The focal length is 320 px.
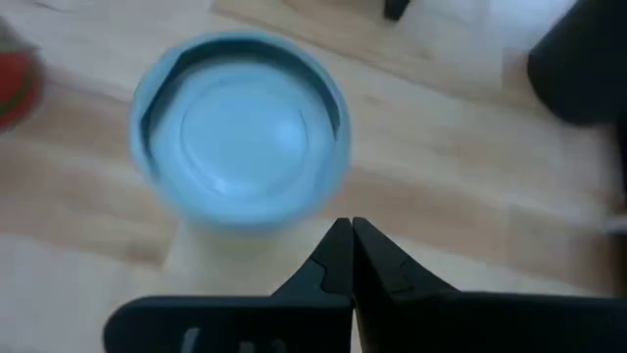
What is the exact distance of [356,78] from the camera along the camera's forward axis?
210mm

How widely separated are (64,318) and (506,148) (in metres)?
0.275

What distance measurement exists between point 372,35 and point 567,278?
211 mm

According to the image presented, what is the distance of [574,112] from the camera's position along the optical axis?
234 mm

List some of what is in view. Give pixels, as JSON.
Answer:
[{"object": "pale-blue-topped can", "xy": [240, 124]}]

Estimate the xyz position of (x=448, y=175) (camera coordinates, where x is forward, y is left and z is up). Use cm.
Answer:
(20.8, -8.6, 0.3)

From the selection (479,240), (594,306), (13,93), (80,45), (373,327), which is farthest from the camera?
(479,240)

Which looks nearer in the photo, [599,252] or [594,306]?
[594,306]

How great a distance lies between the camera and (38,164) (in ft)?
0.493

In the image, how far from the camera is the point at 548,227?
217 mm

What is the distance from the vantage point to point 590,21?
0.661ft

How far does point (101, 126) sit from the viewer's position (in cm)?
16.2

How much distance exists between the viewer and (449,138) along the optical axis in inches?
8.52

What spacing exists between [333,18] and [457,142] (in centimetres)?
12.1

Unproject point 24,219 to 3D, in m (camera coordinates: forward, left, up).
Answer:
(0.143, 0.134, -0.018)

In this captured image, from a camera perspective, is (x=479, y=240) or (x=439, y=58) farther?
(x=439, y=58)

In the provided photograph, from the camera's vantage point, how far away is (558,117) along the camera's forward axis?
0.246 m

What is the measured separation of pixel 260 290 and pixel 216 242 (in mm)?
33
